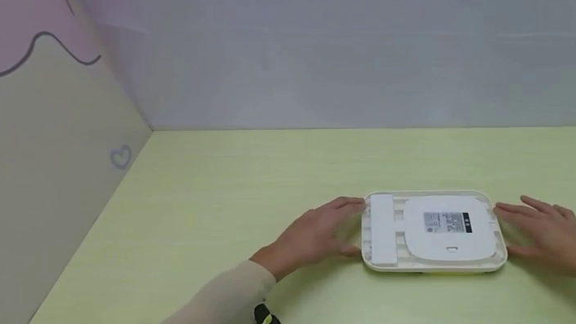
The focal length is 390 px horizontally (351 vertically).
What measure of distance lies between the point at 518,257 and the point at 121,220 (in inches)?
23.77

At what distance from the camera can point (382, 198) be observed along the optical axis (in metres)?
0.59

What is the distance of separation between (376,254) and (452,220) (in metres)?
0.13

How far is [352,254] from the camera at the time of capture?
51.0cm

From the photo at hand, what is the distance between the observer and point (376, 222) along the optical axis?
552 mm

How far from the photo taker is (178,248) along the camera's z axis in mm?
632

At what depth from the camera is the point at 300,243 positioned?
0.48 m

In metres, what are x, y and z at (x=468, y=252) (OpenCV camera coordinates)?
(0.242, 0.136, 0.486)

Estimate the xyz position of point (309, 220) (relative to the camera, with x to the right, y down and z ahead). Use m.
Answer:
(0.029, 0.088, 0.520)

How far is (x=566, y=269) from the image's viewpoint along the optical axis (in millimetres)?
397

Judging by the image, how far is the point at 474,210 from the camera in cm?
53.7

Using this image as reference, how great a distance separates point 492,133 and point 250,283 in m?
0.50

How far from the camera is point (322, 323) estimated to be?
468 millimetres

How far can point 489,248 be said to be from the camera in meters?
0.48

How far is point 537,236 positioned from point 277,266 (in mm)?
329

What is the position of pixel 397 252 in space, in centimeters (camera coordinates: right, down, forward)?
(14.9, 13.8, 51.0)
